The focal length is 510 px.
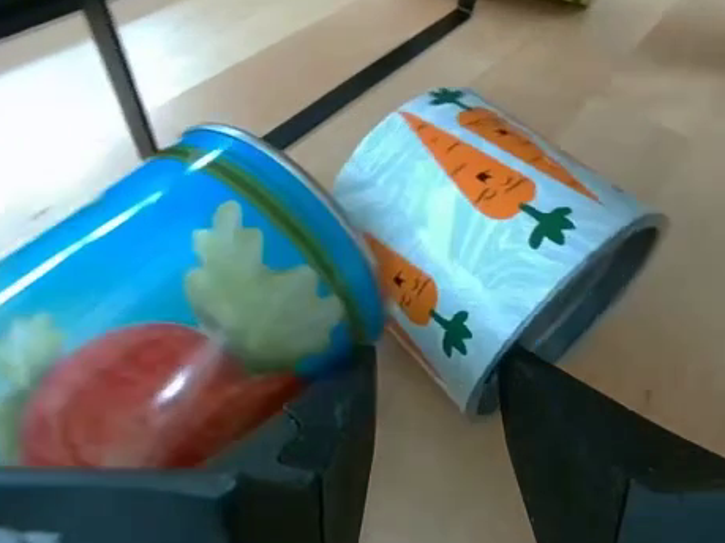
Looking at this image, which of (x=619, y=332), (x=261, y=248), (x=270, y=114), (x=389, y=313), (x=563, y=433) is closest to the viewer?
(x=563, y=433)

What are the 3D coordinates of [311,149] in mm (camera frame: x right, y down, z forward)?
(-21, -50, 211)

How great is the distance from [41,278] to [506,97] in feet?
0.696

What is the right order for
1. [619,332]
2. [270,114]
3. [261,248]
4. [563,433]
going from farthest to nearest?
[270,114] > [619,332] > [261,248] > [563,433]

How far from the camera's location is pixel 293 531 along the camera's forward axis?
0.048 meters

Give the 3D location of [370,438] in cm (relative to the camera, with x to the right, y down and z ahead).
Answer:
(0.1, 3.0, 9.2)

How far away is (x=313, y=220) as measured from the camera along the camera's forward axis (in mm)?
100

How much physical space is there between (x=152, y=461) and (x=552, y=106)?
0.223 m

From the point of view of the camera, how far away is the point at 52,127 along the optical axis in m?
0.216

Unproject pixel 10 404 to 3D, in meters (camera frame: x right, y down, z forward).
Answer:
(-0.051, 0.019, 0.076)

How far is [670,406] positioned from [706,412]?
0.41 inches

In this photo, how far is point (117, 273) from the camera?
8.8cm

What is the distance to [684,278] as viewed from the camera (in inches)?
6.74

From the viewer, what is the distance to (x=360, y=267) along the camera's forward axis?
10.5 centimetres

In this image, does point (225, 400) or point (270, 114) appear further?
point (270, 114)

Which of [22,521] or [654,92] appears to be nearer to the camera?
[22,521]

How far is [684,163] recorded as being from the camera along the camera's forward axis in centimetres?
21.0

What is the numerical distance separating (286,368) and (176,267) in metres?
0.027

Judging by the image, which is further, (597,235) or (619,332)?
(619,332)

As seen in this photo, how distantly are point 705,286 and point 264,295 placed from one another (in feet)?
0.507

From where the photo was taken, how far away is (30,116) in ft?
0.723

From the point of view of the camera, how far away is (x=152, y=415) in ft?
0.271

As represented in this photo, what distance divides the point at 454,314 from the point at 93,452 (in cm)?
6.8
